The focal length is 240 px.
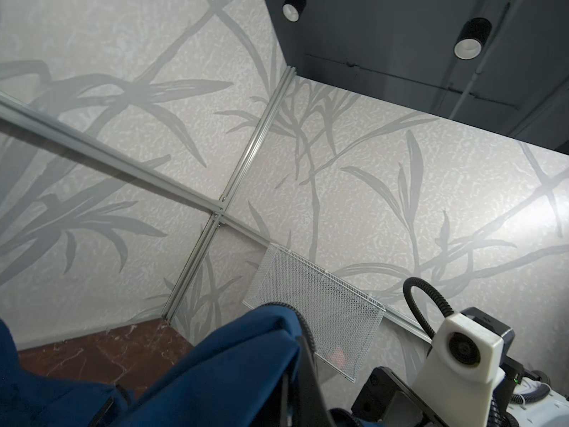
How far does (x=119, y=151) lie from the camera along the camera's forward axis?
1.704 ft

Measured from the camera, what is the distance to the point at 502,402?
0.21 metres

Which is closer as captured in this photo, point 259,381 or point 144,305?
point 259,381

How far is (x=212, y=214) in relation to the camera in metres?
0.86

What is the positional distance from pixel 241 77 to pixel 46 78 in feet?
1.52

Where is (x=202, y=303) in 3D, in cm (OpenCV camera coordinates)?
(-28.4, 29.3, 84.1)

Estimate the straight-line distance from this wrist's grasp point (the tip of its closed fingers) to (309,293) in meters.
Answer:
0.66

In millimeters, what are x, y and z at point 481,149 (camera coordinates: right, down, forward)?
(578, -174, 683)

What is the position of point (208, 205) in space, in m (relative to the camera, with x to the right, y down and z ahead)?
(-0.248, -0.024, 0.789)

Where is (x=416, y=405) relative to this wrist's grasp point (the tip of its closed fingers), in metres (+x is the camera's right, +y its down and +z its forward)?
(0.098, 0.085, 0.084)

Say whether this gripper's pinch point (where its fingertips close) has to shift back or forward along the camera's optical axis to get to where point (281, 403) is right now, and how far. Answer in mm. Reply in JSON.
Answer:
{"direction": "back", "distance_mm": 32}

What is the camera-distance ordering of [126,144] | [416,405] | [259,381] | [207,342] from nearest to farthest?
[259,381]
[207,342]
[416,405]
[126,144]

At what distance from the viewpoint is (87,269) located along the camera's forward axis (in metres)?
0.56

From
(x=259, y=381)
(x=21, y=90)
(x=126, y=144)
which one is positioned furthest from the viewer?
(x=126, y=144)

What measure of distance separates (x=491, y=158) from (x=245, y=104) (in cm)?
75.9

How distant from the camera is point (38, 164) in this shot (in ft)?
1.37

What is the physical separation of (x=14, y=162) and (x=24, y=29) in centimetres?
18.5

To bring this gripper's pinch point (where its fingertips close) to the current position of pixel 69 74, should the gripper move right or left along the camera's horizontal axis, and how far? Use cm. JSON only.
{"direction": "left", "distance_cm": 35.9}

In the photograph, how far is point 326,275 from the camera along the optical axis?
700mm

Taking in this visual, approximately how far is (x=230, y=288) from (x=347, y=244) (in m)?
0.42

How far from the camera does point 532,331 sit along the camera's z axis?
0.57 m

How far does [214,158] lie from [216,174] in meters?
0.06

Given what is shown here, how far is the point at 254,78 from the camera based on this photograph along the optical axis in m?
0.78

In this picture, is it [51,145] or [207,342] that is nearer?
[207,342]

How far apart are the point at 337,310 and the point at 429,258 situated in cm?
29.4

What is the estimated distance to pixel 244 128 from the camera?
2.748 feet

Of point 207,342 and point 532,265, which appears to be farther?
point 532,265
